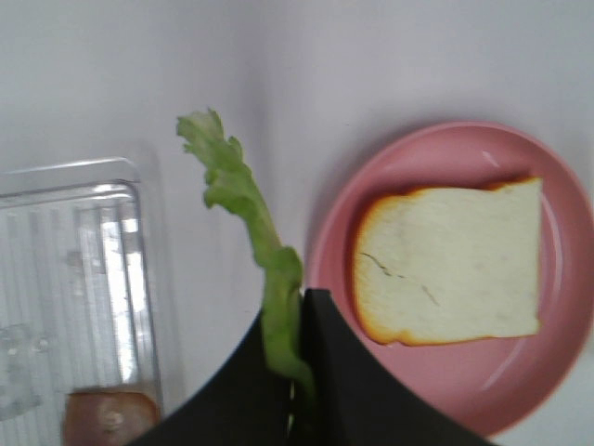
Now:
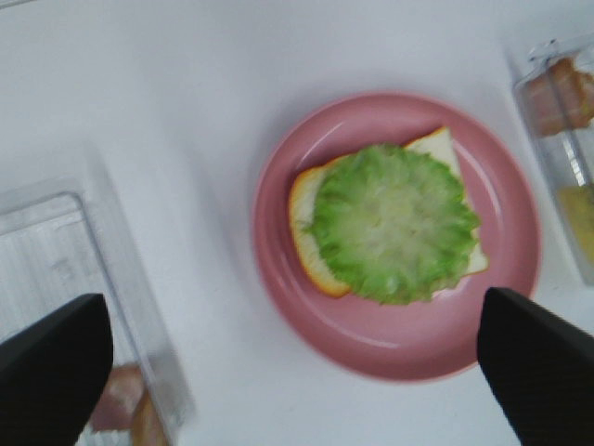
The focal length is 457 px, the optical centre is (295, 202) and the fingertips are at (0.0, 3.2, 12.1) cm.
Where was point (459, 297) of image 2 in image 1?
[499, 357]
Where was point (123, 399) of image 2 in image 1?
[116, 428]
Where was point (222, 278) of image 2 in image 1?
[259, 298]
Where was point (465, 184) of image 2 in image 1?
[540, 244]
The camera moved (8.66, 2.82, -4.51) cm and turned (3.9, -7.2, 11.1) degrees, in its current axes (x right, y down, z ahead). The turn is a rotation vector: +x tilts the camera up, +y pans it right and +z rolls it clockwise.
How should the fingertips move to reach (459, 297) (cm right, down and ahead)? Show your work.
Same point in image 1: (499, 357)
Lens distortion: small
With the camera's turn undone = (499, 357) rotated by (-3.9, 7.2, -11.1) degrees = (611, 353)
Parallax in x = 611 - 459 = 152 px
Pixels from centre = 611 - 295 = 316 px
Depth = (focal length * move right - pixels from centre * move ahead) / parallax = (457 * 8.66 - 316 * (-4.51)) / 152 = (3957.62 - (-1425.16)) / 152 = 5382.78 / 152 = 35.4 cm
Right of the camera = (x - centre x) * depth / focal length = (459 - 295) * 35.4 / 457 = 12.7 cm
Down from the camera = (y - centre y) * depth / focal length = (297 - 202) * 35.4 / 457 = 7.4 cm
Offset = (right, down, depth) - fingertips = (12.7, 7.4, 35.4) - (0.0, 3.2, 12.1) = (12.7, 4.2, 23.3) cm
Between the fingers? no
